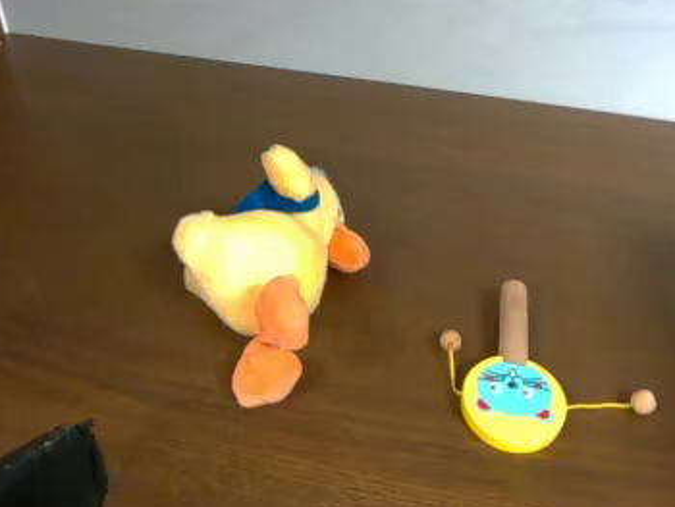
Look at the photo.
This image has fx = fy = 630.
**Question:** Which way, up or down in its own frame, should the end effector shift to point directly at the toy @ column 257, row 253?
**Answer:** Down.

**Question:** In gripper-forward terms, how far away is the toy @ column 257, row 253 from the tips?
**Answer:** 7.8 in.

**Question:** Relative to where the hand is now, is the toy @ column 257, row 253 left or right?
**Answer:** Left.

